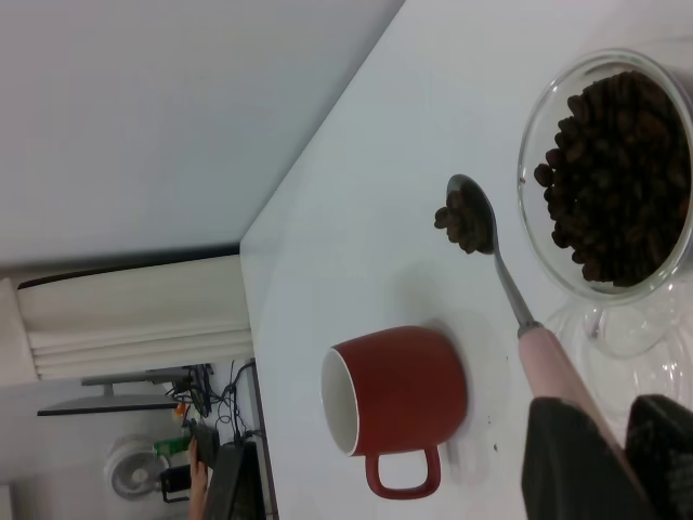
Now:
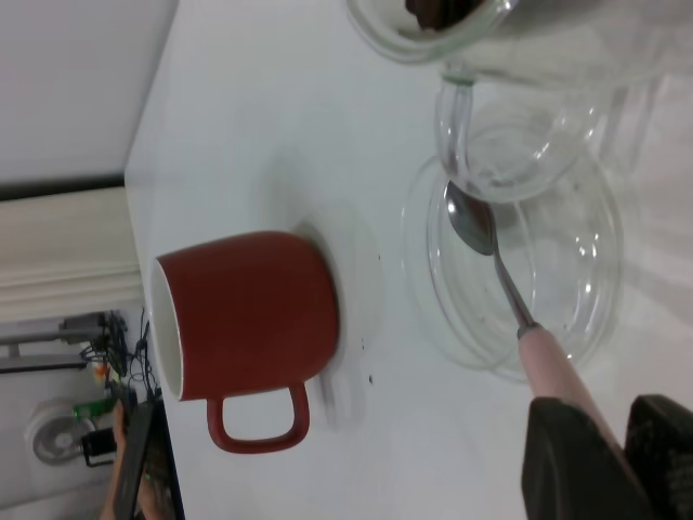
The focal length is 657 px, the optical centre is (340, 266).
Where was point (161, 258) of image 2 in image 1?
[338, 346]
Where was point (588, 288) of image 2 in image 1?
hidden
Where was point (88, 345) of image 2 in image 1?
[170, 385]
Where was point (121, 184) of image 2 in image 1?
[236, 253]
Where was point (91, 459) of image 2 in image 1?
[168, 495]
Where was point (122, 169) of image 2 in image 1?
[238, 241]
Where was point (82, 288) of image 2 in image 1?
[203, 344]
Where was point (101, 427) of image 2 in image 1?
[176, 464]
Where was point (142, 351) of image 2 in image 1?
[231, 395]
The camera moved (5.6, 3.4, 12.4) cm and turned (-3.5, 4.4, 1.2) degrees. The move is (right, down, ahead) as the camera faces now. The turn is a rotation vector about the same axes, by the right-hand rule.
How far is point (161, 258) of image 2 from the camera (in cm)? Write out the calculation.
Match in image 1: (338, 346)
Lens distortion: small
Without the rotation = (338, 346) rotated by (3.5, -4.4, -1.2) degrees = (289, 306)
Parallax in x = 289 - 161 = 128 px
Pixels from centre = 289 - 340 = -51 px
Depth = (focal length · move right - pixels from centre · move ahead) / parallax = (657 · 5.6 - (-51) · 12.4) / 128 = (3679.2 - (-632.4)) / 128 = 4311.6 / 128 = 33.7 cm
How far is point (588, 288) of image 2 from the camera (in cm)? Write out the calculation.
Match in image 1: hidden, so can't triangulate
Estimated depth ≈ 19.8 cm
